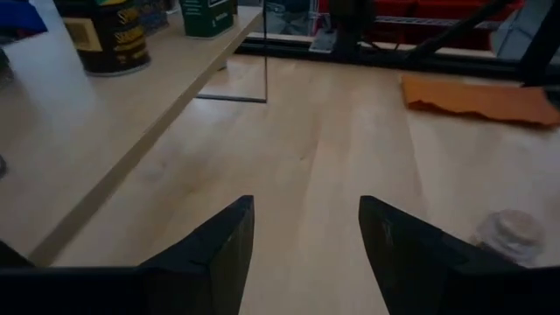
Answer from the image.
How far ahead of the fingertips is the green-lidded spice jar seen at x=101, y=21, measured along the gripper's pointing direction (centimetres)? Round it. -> 11
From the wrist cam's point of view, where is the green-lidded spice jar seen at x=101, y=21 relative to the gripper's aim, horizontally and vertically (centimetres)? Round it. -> 13 left, 8 up
